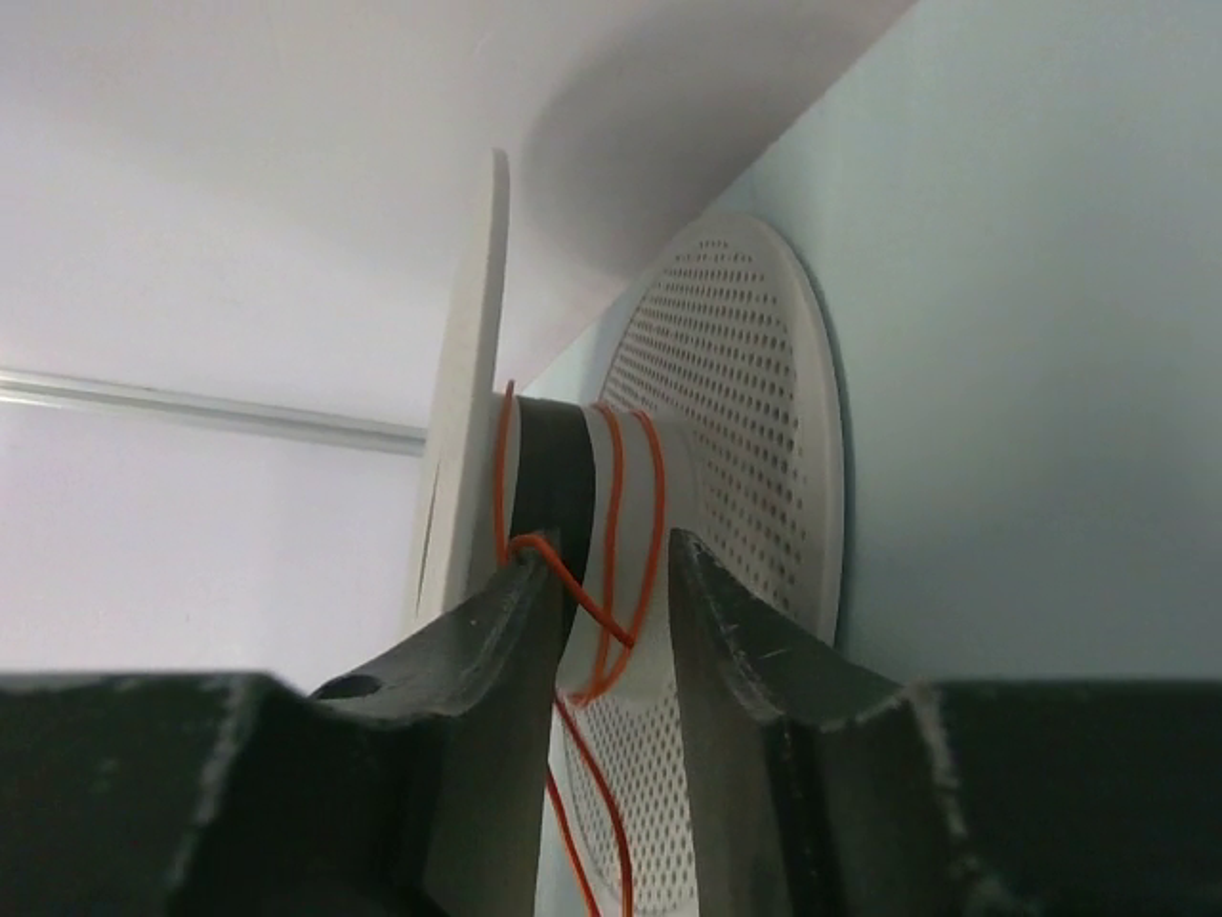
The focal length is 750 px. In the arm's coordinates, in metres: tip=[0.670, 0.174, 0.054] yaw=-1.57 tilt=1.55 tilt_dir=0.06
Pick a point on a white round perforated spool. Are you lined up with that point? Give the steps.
White round perforated spool: pixel (722, 352)
Spot straight below the gripper: (756, 571)
Offset right in the image ≈ -0.002 m
Offset up in the image ≈ 0.065 m
Image right, in the arm's axes = (cos(yaw), sin(yaw)) = (cos(-1.57), sin(-1.57)) = (0.001, -1.000)
Image up, in the arm's axes = (-sin(yaw), cos(yaw)) = (1.000, 0.001)
Move = offset right * image right + offset up * image up = -0.002 * (0.001, -1.000) + 0.065 * (1.000, 0.001) = (0.065, 0.002) m
New position = tip + move = (0.670, 0.174) + (0.065, 0.002) = (0.735, 0.176) m
Length of the move = sqrt(0.065^2 + 0.002^2) = 0.065 m
Lined up (within 0.02 m)? 0.065 >= 0.02, so no
